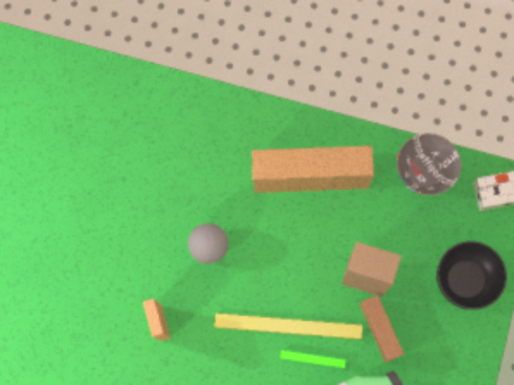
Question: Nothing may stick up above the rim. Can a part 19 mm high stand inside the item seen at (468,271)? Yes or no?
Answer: yes

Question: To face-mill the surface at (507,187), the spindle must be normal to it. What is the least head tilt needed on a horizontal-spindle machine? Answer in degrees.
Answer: 90

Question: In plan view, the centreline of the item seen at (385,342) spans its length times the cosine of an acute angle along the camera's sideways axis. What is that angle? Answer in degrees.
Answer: 67

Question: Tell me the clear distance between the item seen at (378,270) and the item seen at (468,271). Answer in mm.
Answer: 61

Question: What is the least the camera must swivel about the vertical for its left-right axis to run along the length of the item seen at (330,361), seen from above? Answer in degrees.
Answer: 9

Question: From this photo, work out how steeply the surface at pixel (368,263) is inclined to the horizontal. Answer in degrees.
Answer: 0

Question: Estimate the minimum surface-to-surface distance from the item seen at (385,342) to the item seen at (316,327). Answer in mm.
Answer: 10

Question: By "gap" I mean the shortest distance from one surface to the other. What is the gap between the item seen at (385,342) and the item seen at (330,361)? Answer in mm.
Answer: 51

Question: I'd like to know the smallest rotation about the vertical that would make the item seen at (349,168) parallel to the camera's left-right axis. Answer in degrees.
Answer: 2

